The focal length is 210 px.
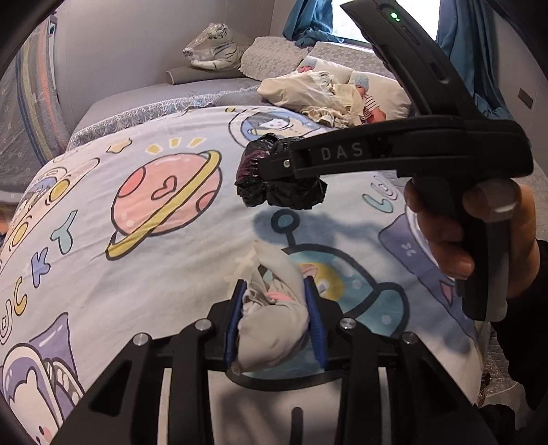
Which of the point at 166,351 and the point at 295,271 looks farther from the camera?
the point at 295,271

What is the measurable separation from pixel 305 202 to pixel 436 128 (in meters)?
0.113

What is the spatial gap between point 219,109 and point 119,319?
0.460m

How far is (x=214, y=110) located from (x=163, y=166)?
0.244m

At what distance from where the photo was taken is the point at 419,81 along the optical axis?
0.184ft

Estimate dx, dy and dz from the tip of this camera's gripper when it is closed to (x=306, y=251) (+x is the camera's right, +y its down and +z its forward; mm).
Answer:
(31, -17, 69)

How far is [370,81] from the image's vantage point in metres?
0.792

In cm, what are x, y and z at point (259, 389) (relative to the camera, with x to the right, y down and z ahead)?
(-1.0, 10.7, 11.4)

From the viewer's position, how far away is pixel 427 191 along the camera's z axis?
0.309 feet

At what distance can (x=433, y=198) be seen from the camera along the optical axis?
0.093 meters

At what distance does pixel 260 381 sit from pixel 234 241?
0.126 meters

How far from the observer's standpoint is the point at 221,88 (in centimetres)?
118.2

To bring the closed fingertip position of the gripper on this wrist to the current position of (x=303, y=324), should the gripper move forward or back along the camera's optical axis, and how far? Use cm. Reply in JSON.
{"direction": "back", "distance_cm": 3.3}

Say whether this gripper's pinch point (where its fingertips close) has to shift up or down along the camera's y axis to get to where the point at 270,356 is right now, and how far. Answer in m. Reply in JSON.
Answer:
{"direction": "down", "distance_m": 0.022}

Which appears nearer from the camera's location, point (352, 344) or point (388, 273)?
point (352, 344)

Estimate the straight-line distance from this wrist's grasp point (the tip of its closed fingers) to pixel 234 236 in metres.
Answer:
0.087

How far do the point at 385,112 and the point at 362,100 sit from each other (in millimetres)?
134

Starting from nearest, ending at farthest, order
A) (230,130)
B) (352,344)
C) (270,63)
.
1. (352,344)
2. (230,130)
3. (270,63)

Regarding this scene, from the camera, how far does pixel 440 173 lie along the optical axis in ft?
0.193

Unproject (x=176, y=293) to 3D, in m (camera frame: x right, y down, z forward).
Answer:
(-0.079, 0.049, 0.154)

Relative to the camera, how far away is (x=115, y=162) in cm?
25.7

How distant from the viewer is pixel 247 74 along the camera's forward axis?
158.0 centimetres

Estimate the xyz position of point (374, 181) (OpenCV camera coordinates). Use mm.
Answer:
(160, -82, 300)

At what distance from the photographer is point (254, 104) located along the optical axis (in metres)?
0.904

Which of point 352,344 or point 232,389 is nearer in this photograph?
point 352,344

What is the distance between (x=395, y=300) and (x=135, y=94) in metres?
1.915

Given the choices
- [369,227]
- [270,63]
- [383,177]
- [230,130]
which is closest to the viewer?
[369,227]
